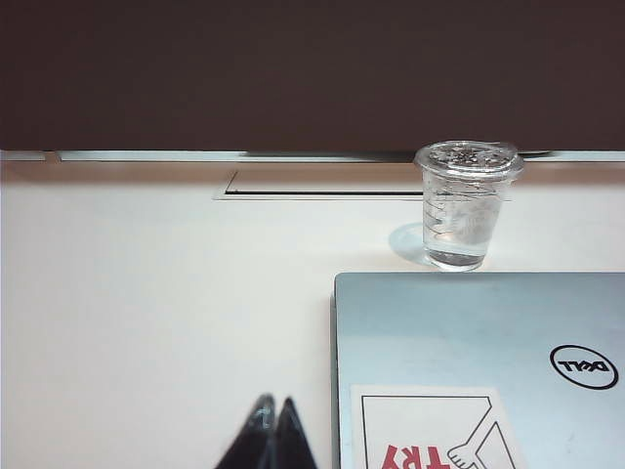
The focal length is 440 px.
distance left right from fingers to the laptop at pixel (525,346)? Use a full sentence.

The sideways correction needed to align the end effector with the laptop at pixel (525,346) is 15.2cm to the right.

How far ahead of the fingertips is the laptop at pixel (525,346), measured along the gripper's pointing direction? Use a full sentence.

In the gripper's forward direction, the gap from the tips to the laptop at pixel (525,346) measures 17.4cm.

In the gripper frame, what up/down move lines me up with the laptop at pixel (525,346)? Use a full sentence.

In the gripper's frame, the vertical correction needed to align with the laptop at pixel (525,346) is 14.1cm down.

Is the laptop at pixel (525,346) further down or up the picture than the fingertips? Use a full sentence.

The laptop at pixel (525,346) is further up in the picture.

